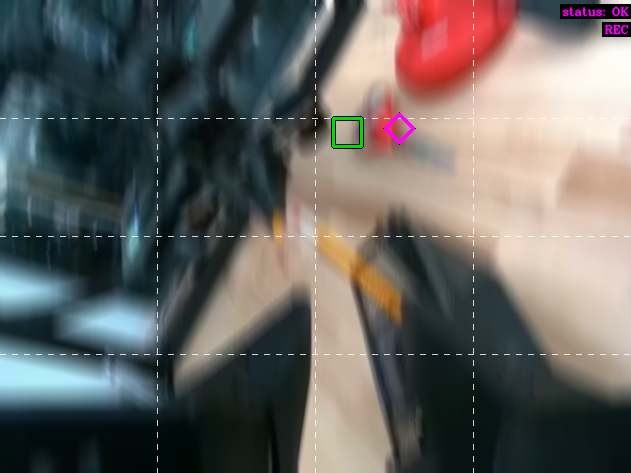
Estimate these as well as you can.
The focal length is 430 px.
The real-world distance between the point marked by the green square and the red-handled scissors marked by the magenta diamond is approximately 11.6 cm.
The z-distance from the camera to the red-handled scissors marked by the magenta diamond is 46.7 cm.
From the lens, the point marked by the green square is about 57.1 cm away.
